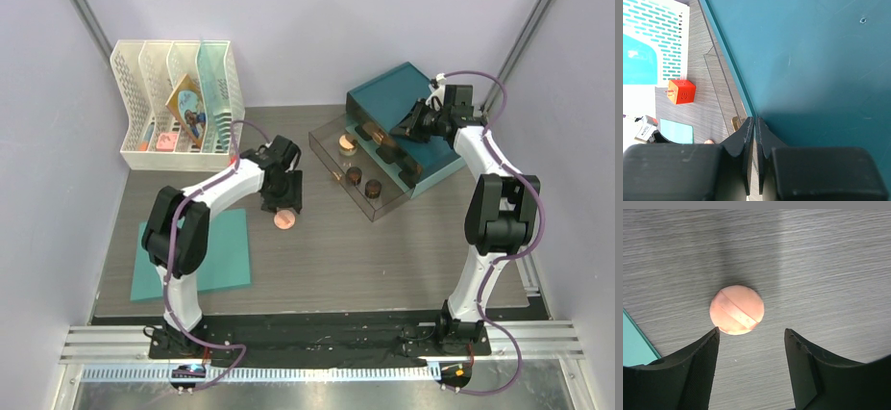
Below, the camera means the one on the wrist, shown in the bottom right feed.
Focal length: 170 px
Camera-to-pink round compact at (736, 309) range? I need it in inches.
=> approx. 6.7 inches
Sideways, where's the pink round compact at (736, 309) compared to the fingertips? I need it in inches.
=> 0.7 inches left
